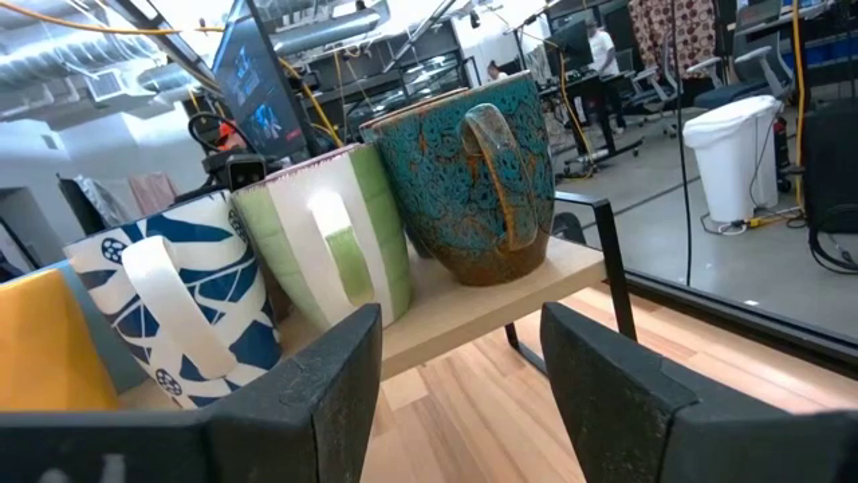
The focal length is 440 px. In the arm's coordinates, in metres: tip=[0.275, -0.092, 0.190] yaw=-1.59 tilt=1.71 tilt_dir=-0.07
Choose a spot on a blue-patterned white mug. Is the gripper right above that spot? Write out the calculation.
Blue-patterned white mug: at (165, 267)
Spot straight below the gripper: below the image
Gap right in the image ≈ -0.122 m
Gap up in the image ≈ 0.080 m
Image right, in the arm's axes = (cos(yaw), sin(yaw)) = (cos(-1.59), sin(-1.59)) = (-0.019, -1.000)
Image up, in the arm's axes = (-sin(yaw), cos(yaw)) = (1.000, -0.019)
Move = gap right · image right + gap up · image up = -0.122 · (-0.019, -1.000) + 0.080 · (1.000, -0.019) = (0.082, 0.120) m
New position = tip + move = (0.275, -0.092) + (0.082, 0.120) = (0.357, 0.028) m
Length of the move = √(0.082² + 0.120²) = 0.145 m
Lined up (within 0.02 m)? 0.145 ≥ 0.02, so no
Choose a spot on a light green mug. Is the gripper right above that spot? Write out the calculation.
Light green mug: at (319, 215)
Spot straight below the gripper: below the image
Gap right in the image ≈ -0.055 m
Gap up in the image ≈ 0.102 m
Image right, in the arm's axes = (cos(yaw), sin(yaw)) = (cos(-1.59), sin(-1.59)) = (-0.019, -1.000)
Image up, in the arm's axes = (-sin(yaw), cos(yaw)) = (1.000, -0.019)
Move = gap right · image right + gap up · image up = -0.055 · (-0.019, -1.000) + 0.102 · (1.000, -0.019) = (0.103, 0.053) m
New position = tip + move = (0.275, -0.092) + (0.103, 0.053) = (0.378, -0.039) m
Length of the move = √(0.103² + 0.053²) = 0.116 m
Lined up (within 0.02 m)? 0.116 ≥ 0.02, so no
